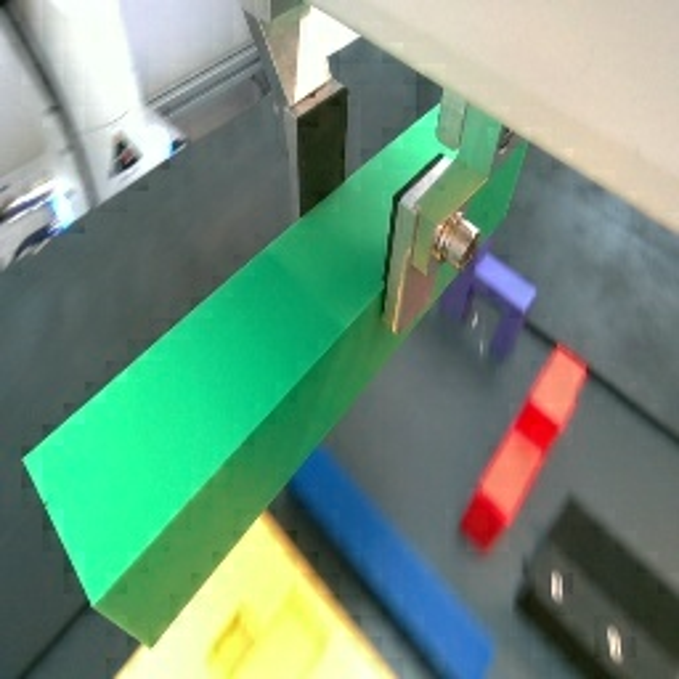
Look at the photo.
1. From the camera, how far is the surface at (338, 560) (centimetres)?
It's about 37.9 cm away.
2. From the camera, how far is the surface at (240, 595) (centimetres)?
It's about 31.6 cm away.
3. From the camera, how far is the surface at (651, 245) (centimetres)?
It's about 44.4 cm away.
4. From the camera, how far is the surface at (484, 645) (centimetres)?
It's about 31.6 cm away.
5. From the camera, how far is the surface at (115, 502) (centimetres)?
It's about 10.6 cm away.
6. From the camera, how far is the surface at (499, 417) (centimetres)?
It's about 45.2 cm away.
